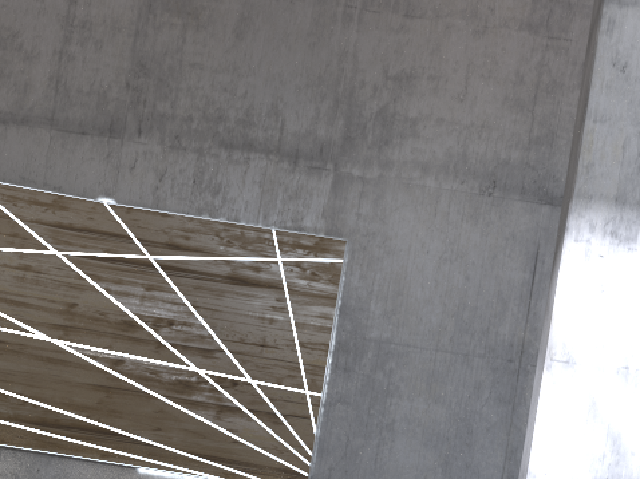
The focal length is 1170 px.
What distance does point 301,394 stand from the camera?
6.89m

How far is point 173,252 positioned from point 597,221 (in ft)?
13.2

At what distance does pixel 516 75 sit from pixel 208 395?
2616 mm

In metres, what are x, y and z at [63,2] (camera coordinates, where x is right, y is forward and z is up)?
(-1.52, 7.54, 1.38)

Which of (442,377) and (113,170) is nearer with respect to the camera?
(442,377)

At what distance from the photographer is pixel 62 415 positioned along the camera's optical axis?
6.95 m

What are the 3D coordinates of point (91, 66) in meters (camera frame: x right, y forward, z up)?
(-1.35, 7.45, 1.00)

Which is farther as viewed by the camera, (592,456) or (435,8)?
(435,8)

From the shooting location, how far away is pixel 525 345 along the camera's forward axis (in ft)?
22.3

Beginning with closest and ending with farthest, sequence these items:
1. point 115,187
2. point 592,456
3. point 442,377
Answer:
point 592,456
point 442,377
point 115,187

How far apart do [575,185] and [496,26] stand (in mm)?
3842

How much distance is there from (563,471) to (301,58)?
14.4 feet

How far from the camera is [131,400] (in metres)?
6.94

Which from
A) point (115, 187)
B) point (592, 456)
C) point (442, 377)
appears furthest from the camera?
point (115, 187)

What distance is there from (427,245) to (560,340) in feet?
11.7

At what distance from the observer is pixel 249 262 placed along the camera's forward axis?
707cm

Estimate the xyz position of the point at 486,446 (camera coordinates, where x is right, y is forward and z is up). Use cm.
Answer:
(97, 672, -119)

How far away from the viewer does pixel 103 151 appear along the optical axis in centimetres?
734

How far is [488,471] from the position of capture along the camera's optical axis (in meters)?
6.69

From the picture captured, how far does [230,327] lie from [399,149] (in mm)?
1450

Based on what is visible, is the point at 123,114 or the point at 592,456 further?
the point at 123,114

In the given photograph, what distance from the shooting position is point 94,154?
734 cm

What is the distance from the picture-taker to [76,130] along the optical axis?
24.2ft
